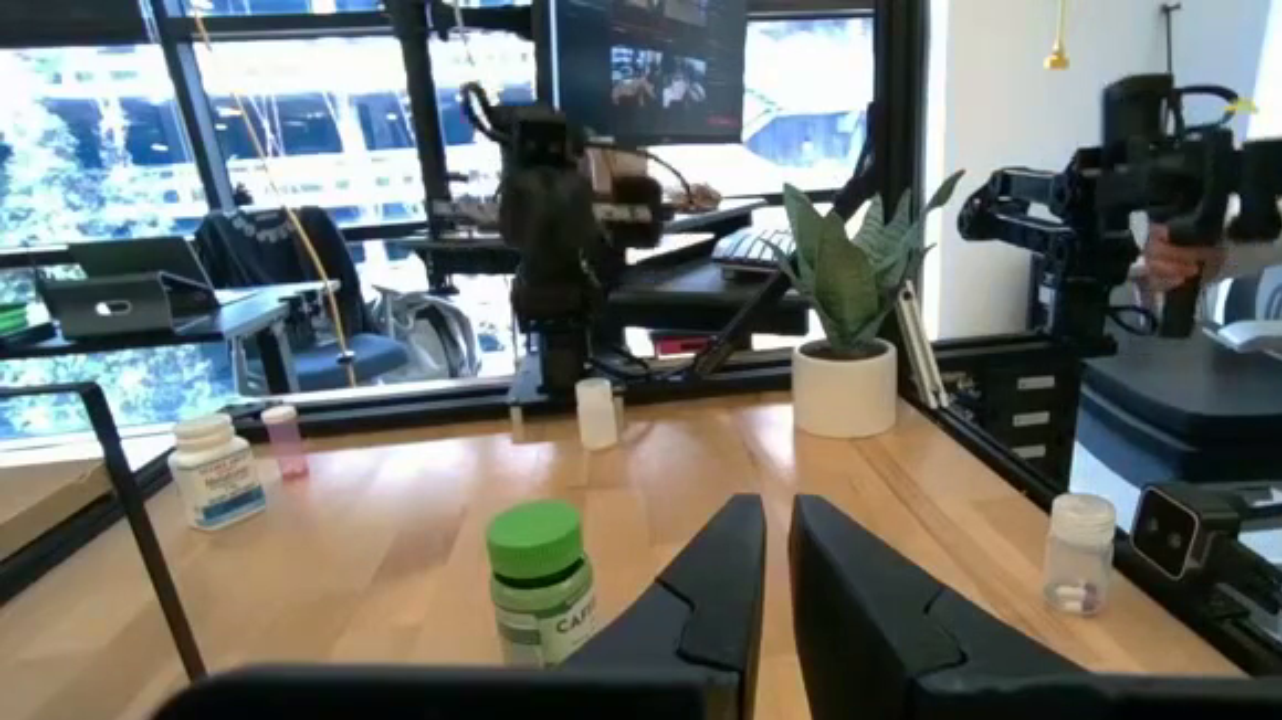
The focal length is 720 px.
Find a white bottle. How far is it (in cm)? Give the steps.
Pixel: (213, 462)
Opposite edges: (196, 418), (231, 522)
Size in pixels = sqrt((231 - 196)^2 + (522 - 418)^2) = 110 px
True size: about 8.9 cm
Distance from the camera = focal length * true size / size in pixels = 720 * 8.9 / 110 = 58.3 cm
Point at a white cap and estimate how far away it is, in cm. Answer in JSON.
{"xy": [1084, 511], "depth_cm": 40.1}
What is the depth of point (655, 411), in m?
0.791
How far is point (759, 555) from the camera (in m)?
0.081
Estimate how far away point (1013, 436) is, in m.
0.872
